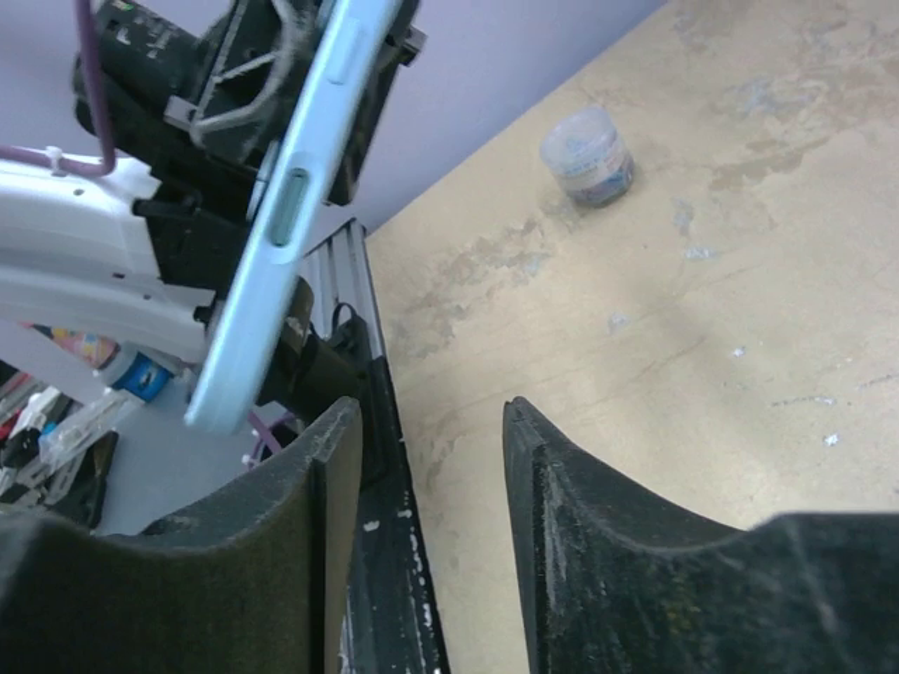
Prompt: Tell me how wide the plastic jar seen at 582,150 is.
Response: approximately 55 millimeters

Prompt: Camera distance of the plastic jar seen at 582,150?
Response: approximately 451 millimeters

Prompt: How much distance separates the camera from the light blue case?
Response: approximately 137 millimeters

